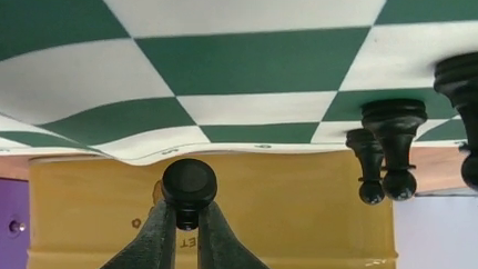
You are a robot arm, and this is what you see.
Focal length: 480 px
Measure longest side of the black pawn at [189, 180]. ~0.8 inches
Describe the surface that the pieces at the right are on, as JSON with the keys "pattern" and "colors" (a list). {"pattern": "checkered", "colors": ["green", "white"]}
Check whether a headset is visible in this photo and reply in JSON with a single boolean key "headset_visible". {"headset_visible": false}
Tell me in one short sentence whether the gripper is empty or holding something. The gripper is holding a black piece with a round top.
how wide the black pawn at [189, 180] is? ~0.5 inches
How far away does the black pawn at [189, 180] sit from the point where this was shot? ~5.1 inches
